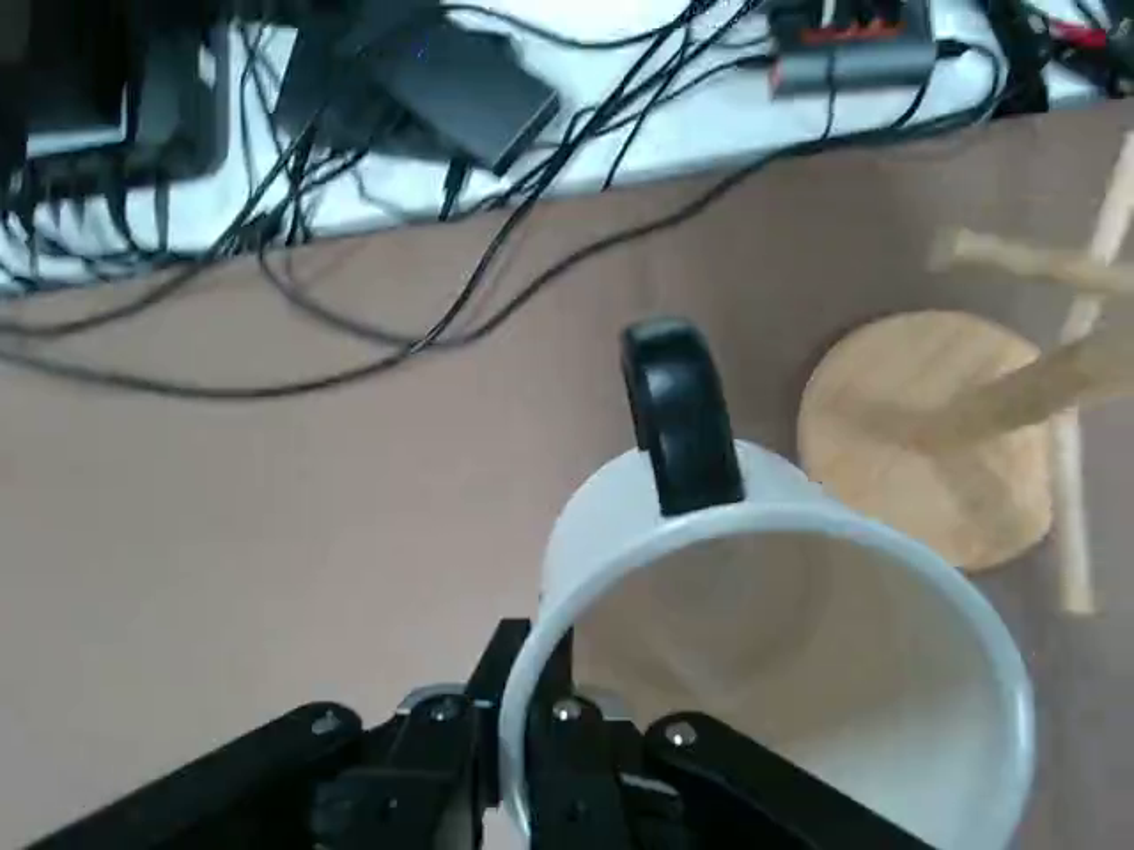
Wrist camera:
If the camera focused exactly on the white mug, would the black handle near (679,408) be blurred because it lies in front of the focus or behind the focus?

in front of the focus

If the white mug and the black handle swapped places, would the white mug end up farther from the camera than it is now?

no

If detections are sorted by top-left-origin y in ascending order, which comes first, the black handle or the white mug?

the black handle

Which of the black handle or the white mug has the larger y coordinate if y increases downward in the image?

the white mug

